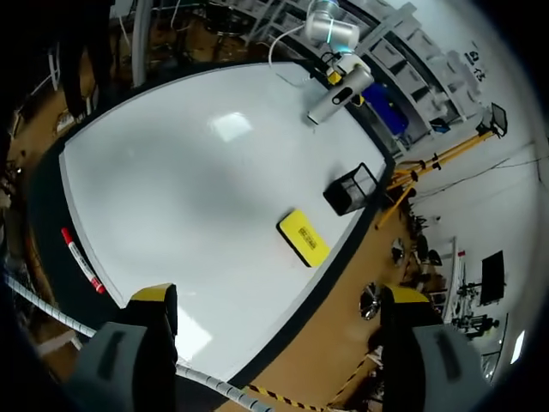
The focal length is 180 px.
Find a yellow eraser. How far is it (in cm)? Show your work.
Location: (296, 229)
Edge pixels: (287, 216), (321, 262)
Size in the image = √((321 − 287)² + (262 − 216)²) = 57 px
Real size ≈ 10.8 cm
Depth = focal length × real size / size in the image = 180 × 10.8 / 57 = 34.1 cm
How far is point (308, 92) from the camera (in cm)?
54.0
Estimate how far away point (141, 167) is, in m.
0.247
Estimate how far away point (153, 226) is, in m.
0.236
